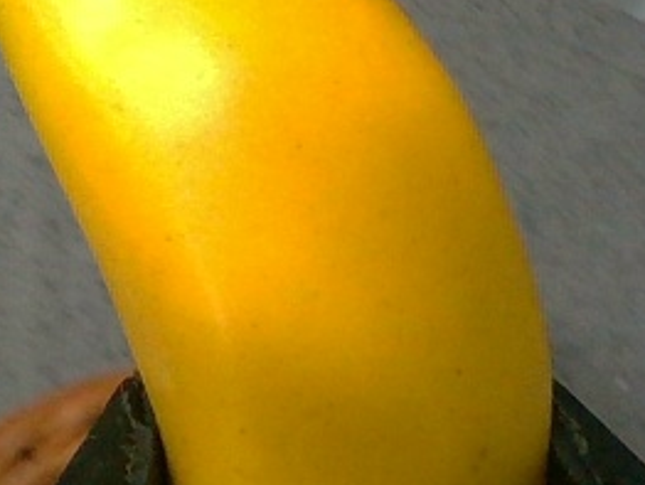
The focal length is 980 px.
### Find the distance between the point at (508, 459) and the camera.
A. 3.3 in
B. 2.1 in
A

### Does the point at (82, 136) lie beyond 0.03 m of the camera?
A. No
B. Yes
B

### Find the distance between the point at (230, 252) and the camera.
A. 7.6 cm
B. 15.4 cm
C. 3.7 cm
A

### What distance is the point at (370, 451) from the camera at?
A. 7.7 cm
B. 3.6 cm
A

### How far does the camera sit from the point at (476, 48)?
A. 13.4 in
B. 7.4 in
A

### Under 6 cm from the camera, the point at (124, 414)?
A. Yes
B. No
B

